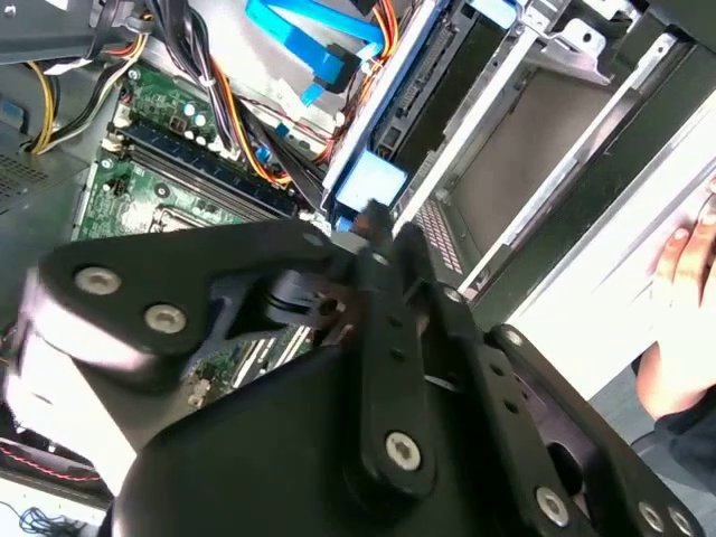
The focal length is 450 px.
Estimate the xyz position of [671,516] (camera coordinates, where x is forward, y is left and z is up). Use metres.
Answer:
(0.085, -0.061, -0.049)

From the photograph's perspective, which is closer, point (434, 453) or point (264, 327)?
point (434, 453)

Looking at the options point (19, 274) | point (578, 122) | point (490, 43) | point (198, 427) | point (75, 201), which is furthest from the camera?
point (75, 201)

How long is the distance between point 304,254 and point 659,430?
67.9cm

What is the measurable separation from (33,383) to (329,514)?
2.10 inches

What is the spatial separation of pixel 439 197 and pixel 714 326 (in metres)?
0.245

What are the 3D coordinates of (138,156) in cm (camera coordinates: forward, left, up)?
(32.5, 16.1, 8.0)

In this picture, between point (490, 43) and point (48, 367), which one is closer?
point (48, 367)

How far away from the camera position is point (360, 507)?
0.062 meters

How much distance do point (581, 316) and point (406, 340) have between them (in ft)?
1.268

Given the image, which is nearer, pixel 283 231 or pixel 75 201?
pixel 283 231

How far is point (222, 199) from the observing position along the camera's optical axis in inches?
13.36

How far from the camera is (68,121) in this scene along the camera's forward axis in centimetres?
32.2

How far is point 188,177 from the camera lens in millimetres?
333

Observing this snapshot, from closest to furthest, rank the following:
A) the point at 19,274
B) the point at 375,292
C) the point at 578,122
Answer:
the point at 375,292 → the point at 578,122 → the point at 19,274

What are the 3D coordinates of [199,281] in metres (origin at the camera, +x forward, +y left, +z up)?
(0.084, 0.030, -0.003)

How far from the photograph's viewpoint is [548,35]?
0.166 meters

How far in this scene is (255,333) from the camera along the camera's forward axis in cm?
10.9

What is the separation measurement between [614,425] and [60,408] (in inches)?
79.87

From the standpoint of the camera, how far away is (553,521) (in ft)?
0.215

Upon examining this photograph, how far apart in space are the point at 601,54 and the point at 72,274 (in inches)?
7.35

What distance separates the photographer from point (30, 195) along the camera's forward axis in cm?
28.6

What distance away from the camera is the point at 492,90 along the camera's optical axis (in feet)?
0.582
